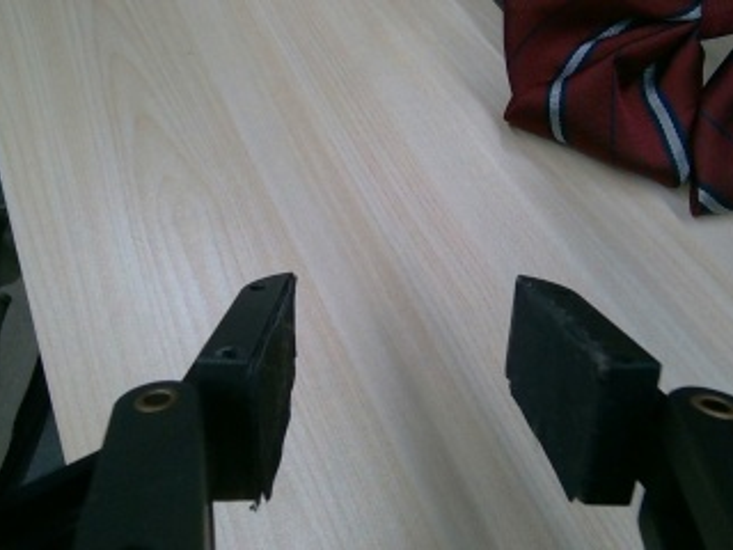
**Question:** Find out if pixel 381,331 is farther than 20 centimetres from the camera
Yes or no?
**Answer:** no

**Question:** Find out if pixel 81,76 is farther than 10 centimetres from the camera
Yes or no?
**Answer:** yes

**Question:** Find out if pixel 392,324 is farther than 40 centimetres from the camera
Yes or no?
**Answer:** no

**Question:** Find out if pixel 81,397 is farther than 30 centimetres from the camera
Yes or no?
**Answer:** no

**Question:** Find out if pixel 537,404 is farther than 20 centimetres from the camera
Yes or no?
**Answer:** no

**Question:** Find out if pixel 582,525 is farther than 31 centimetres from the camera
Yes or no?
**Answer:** no

